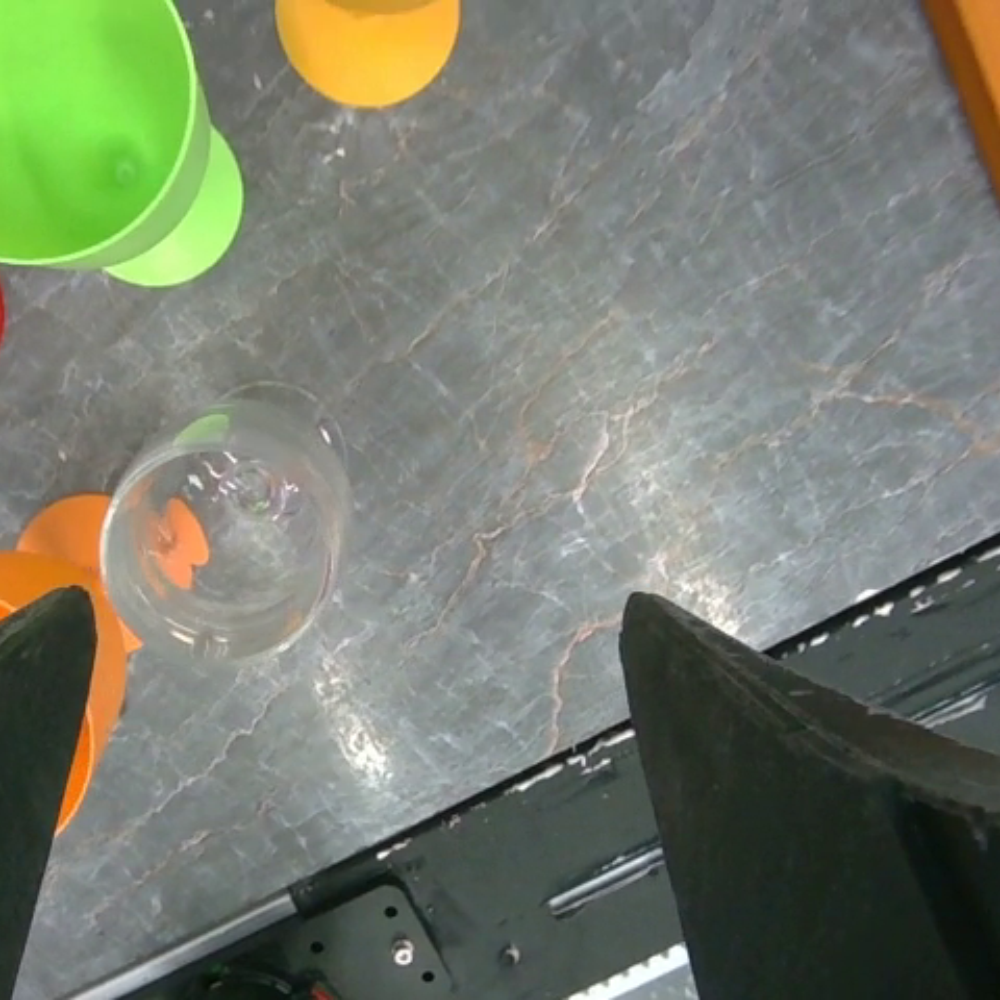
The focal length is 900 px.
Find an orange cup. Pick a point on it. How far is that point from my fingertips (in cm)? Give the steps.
Where the fingertips would meet: at (360, 615), depth ≈ 14.9 cm
Orange cup: at (367, 46), depth ≈ 36.1 cm
Ahead = object depth - fingertip depth = 36.1 - 14.9 = 21.2 cm
Right of the fingertips ≈ 0.0 cm
Down from the fingertips ≈ -20.2 cm
Straight-line distance = √(ahead² + right² + down²) = √(21.2² + 0.0² + (-20.2)²) = 29.3 cm
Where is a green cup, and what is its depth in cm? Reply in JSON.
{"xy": [42, 146], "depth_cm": 30.0}
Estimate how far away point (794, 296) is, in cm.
39.2
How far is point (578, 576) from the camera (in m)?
0.41
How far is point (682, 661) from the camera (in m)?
0.12
